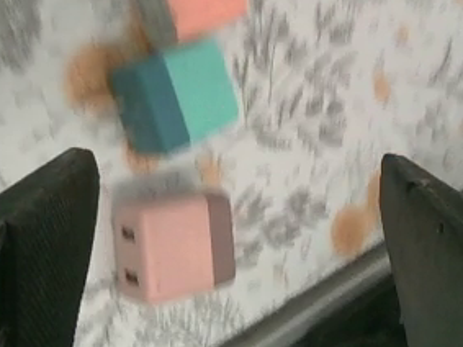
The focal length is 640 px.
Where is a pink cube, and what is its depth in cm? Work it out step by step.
Pixel: (174, 244)
Opposite edges: (117, 253), (232, 240)
Size in the image = √((232 − 117)² + (253 − 240)²) = 116 px
True size ≈ 4.9 cm
Distance = focal length × true size ÷ size in the image = 640 × 4.9 ÷ 116 = 27.0 cm
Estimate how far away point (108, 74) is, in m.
0.275
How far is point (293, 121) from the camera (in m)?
0.344
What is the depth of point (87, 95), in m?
0.270
